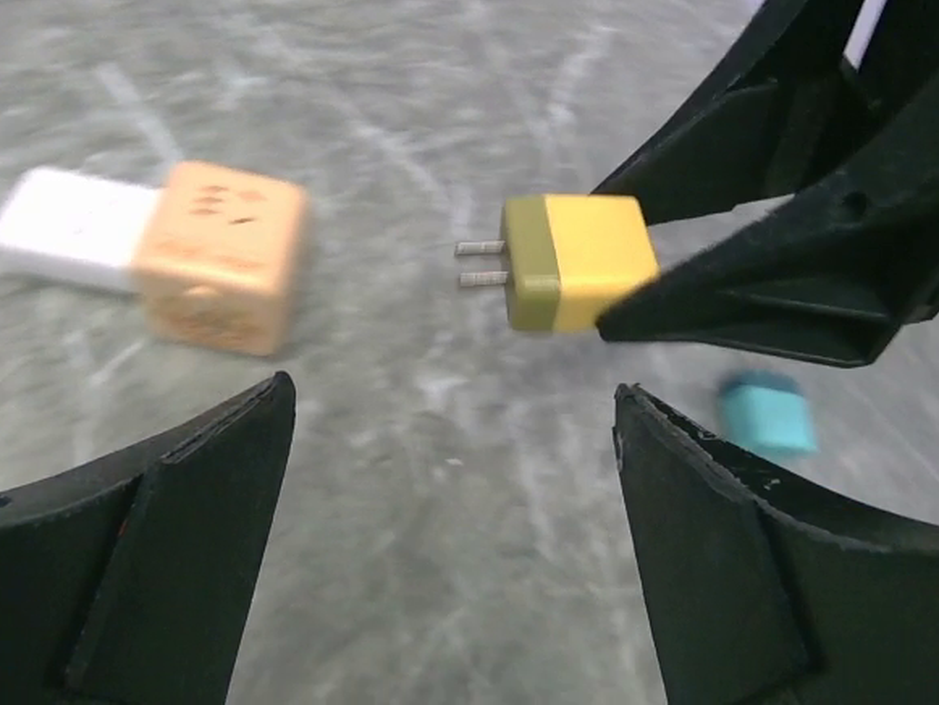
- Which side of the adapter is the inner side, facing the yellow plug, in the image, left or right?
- Right.
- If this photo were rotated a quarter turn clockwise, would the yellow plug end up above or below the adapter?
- Below.
